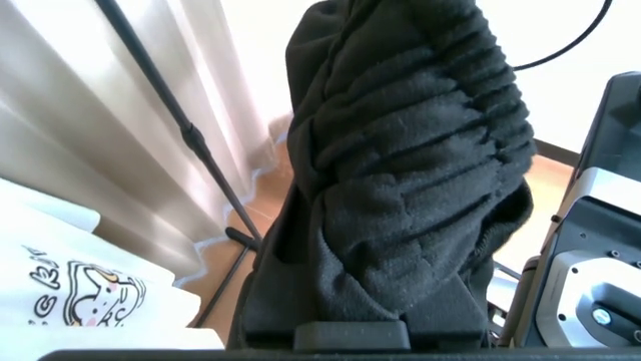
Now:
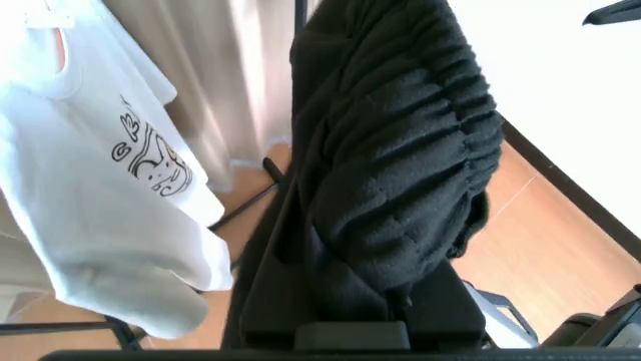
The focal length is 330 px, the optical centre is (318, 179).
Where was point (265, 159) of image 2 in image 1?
[228, 230]
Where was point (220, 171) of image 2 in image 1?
[186, 261]
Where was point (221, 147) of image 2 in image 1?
[179, 238]
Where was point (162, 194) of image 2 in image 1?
[118, 318]
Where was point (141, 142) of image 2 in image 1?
[66, 285]
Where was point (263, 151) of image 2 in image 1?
[221, 223]
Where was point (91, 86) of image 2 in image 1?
out of view
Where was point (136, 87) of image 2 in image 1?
[52, 231]
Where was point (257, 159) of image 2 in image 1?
[220, 233]
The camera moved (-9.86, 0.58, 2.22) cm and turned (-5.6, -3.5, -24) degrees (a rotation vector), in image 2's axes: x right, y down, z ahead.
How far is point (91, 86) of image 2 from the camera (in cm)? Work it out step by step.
In image 1: out of view, so can't triangulate
Depth: about 38.4 cm
